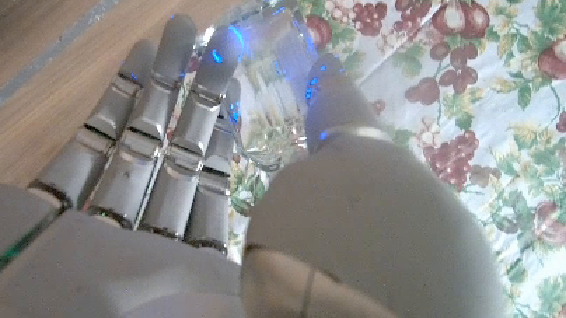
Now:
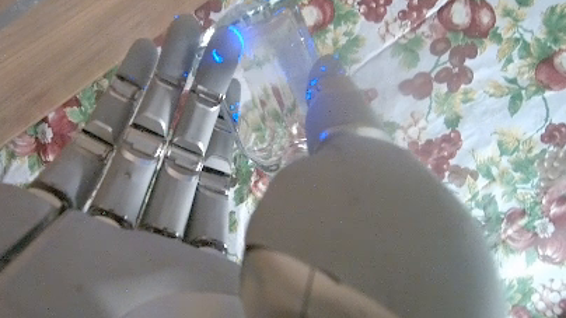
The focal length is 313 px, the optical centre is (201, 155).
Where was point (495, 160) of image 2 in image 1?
[515, 155]
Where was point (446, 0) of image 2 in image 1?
[438, 7]
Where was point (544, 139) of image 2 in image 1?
[560, 128]
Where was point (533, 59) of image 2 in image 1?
[533, 51]
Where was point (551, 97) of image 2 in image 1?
[559, 86]
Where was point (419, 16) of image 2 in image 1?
[414, 25]
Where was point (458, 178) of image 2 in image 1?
[481, 178]
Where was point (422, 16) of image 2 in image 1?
[417, 24]
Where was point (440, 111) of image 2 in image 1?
[450, 113]
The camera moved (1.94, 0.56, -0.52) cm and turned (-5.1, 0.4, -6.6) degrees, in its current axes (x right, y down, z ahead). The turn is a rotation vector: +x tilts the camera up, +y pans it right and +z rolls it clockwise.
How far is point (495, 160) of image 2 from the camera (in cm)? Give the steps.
Match in image 1: (515, 155)
Lens distortion: small
With the camera's turn undone = (515, 155) rotated by (5.1, -0.4, 6.6) degrees = (510, 163)
Parallax in x = 510 - 495 = 15 px
Pixels from centre = 510 - 201 = 309 px
Depth = (focal length · move right - pixels from centre · move ahead) / parallax = (313 · 1.94 - 309 · (-0.52)) / 15 = (607.22 - (-160.68)) / 15 = 767.9 / 15 = 51.2 cm
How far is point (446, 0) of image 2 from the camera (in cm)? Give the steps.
Match in image 1: (438, 7)
Lens distortion: small, but non-square pixels can throw off triangulation
Depth by eye ≈ 51.0 cm
